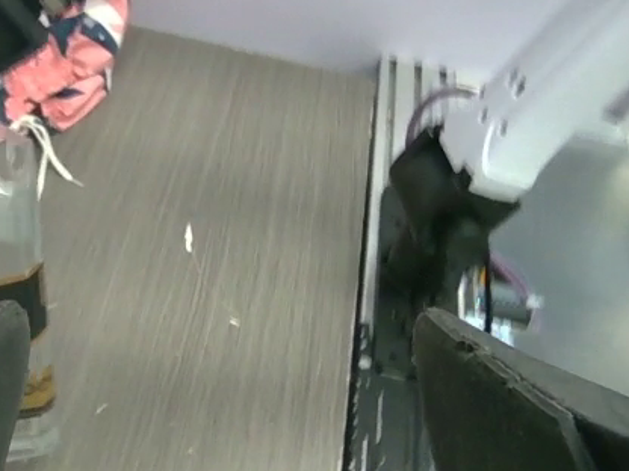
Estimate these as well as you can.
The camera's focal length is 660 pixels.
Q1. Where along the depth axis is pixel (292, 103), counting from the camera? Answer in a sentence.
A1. Its depth is about 70.6 cm.

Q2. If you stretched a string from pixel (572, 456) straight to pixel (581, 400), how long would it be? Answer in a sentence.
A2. I'd say 1.1 cm.

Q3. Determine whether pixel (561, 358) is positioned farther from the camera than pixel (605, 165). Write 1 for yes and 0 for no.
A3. 0

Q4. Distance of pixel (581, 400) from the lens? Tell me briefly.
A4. Around 9.3 cm.

